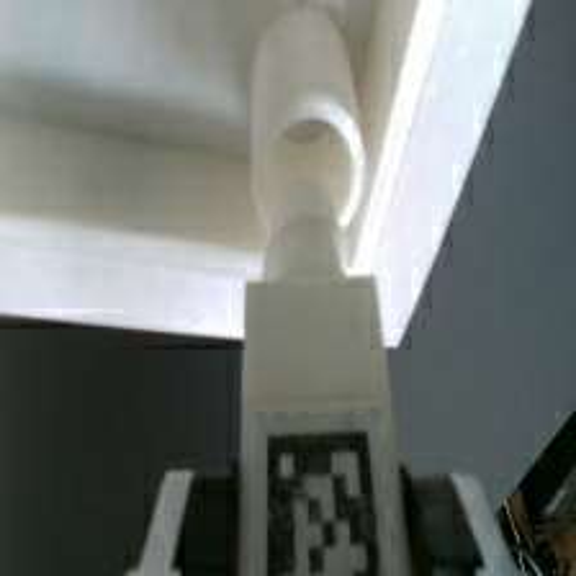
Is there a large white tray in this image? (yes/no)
Yes.
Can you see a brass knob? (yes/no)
No.
